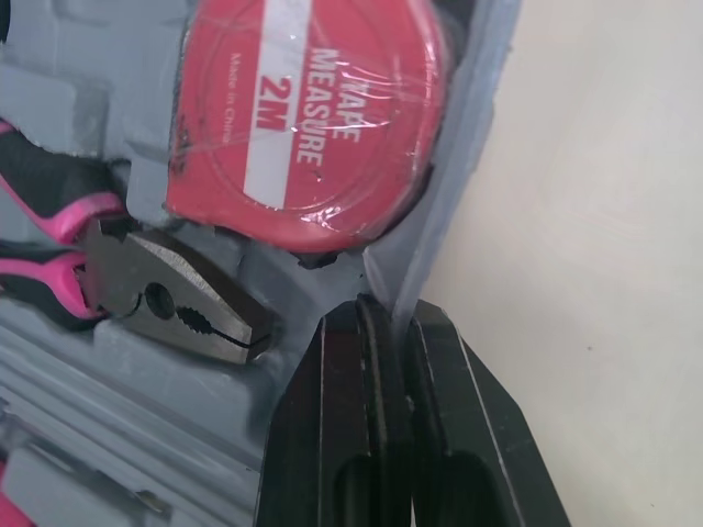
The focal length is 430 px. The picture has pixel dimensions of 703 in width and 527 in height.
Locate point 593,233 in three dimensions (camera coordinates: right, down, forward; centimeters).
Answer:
(5.7, -0.7, 10.3)

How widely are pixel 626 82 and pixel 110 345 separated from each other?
14.4cm

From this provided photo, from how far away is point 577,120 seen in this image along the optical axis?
0.104 metres

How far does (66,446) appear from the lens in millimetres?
127

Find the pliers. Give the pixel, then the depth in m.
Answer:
[177, 302], 0.095 m

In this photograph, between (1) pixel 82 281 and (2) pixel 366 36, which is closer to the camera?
(2) pixel 366 36

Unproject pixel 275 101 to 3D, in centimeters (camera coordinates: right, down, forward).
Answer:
(-1.4, -3.0, 7.9)

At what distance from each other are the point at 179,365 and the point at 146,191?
4.3 cm

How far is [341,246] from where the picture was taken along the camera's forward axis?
8.4 cm

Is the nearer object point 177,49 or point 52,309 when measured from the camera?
point 177,49

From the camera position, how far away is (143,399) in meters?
0.112

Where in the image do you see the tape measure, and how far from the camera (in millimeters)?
(313,122), 77 millimeters

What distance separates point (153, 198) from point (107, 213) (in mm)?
21

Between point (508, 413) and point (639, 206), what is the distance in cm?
6.8

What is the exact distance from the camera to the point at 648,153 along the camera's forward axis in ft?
0.328

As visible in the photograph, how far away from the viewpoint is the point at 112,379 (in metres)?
0.114

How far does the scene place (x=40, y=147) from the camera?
12.2 cm

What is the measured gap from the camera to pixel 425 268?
0.258 ft

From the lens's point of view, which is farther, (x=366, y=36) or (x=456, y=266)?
(x=456, y=266)
